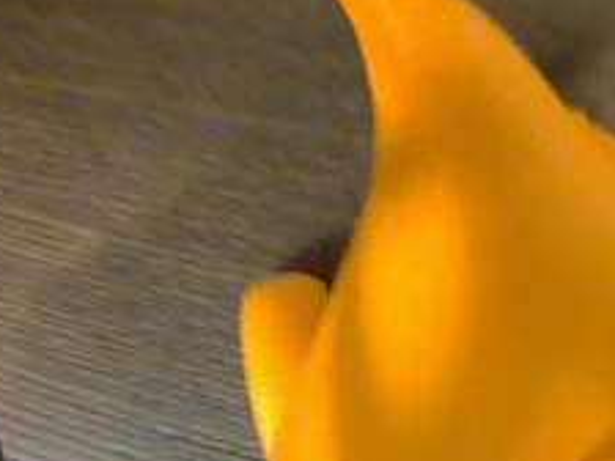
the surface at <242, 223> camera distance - 183 millimeters
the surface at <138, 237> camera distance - 189 millimeters
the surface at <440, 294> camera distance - 110 millimeters
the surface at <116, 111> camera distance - 191 millimeters
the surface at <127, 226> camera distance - 190 millimeters
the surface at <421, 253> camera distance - 113 millimeters
